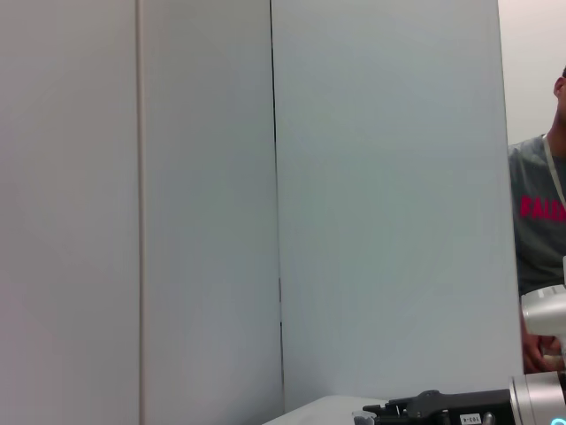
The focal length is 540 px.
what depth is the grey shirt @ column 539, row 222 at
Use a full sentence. As far as I can tell, the grey shirt @ column 539, row 222 is 112.9 centimetres from the camera.
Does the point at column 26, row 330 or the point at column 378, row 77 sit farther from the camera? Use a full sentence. Given the point at column 26, row 330 and the point at column 378, row 77, the farther one from the lens is the point at column 378, row 77.
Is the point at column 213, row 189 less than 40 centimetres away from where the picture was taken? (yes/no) No
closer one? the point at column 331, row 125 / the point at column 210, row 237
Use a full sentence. The point at column 331, row 125 and the point at column 210, row 237 differ in depth, and the closer of them is the point at column 210, row 237.
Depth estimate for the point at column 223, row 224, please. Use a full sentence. The depth at the point at column 223, row 224 is 79.2 centimetres.
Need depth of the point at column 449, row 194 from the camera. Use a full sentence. Along the camera's viewing axis, the point at column 449, row 194 is 85.2 centimetres out.
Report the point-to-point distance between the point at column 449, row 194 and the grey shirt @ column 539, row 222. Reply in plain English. Straight-line distance, the point at column 449, row 194 to the grey shirt @ column 539, row 222: 39.2 centimetres.
